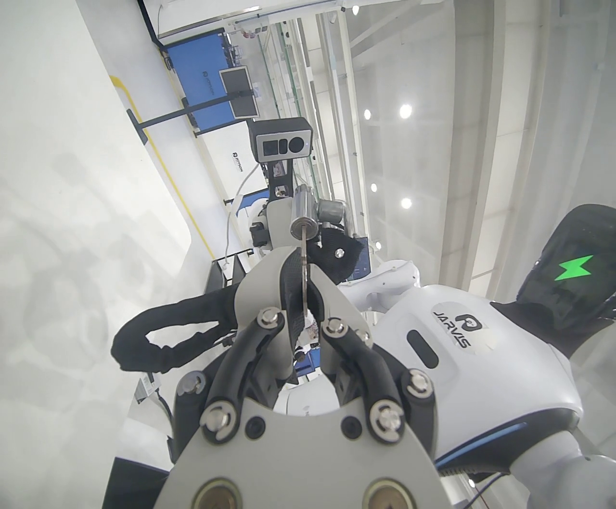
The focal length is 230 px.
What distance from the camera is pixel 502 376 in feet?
0.91

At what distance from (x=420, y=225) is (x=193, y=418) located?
427.5cm

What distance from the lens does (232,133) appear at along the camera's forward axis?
3339 mm

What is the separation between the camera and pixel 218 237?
3423 millimetres

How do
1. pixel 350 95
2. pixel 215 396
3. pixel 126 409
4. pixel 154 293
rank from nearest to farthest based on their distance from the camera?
pixel 215 396, pixel 126 409, pixel 154 293, pixel 350 95

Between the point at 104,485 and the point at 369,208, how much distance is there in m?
5.02

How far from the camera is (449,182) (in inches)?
123.36

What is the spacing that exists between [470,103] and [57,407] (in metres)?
3.79

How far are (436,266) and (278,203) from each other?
429.1 centimetres

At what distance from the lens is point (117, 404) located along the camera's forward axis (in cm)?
25.0

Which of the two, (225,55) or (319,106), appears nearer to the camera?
(225,55)

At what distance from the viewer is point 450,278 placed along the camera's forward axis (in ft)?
11.93

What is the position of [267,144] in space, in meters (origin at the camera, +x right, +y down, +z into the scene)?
(-0.037, -0.127, 0.248)

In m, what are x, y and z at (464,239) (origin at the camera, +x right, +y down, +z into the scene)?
(2.415, -0.330, 3.330)

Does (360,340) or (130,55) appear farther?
(130,55)

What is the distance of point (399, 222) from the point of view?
13.720 feet

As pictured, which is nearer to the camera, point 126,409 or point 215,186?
point 126,409

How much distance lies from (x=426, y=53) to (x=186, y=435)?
160.12 inches

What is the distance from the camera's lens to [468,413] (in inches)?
10.88

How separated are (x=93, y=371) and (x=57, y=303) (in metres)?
0.08

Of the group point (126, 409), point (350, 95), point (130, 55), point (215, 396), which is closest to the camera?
point (215, 396)

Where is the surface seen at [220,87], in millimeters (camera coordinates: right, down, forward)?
(-1107, -2371, 3031)

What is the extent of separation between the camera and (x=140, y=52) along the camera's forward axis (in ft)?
7.35
